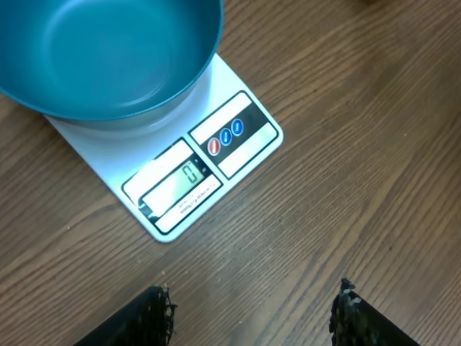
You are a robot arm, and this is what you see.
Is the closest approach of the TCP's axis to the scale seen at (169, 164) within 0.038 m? no
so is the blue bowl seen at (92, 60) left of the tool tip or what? yes
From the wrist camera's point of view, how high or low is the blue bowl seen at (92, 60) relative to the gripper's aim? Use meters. up 0.045 m
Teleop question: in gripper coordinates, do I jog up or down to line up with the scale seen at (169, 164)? down
